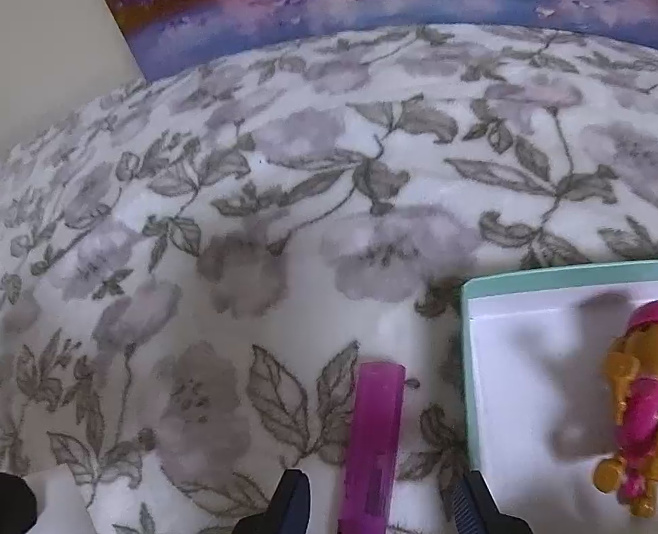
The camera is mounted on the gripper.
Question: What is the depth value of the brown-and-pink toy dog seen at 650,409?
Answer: 101 mm.

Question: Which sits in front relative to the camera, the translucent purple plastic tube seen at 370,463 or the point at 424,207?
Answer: The translucent purple plastic tube seen at 370,463.

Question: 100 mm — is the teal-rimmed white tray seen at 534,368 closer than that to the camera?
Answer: No.

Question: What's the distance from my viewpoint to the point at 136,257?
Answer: 263 mm.

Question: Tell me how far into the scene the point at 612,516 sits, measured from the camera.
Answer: 113 mm.

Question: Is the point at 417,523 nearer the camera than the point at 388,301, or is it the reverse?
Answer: The point at 417,523.

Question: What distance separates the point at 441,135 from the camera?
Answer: 239 mm.

